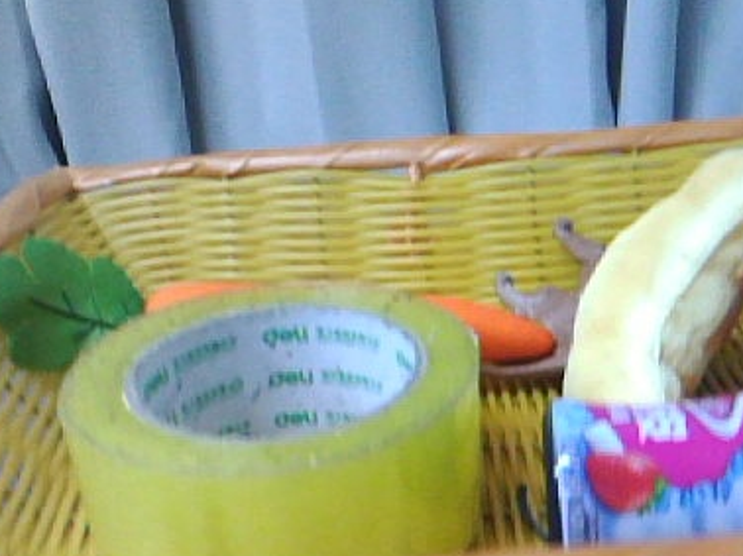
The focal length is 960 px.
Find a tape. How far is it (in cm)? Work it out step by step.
Position in the image: (348, 452)
Edges: (69, 451), (478, 410)
Size in pixels = sqrt((478 - 69)**2 + (451 - 410)**2) = 411 px
Physical size ~ 10.1 cm
Depth = focal length * physical size / size in pixels = 960 * 10.1 / 411 = 23.6 cm
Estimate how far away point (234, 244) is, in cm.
40.6
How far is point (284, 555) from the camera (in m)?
0.22
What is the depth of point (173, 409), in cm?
28.0
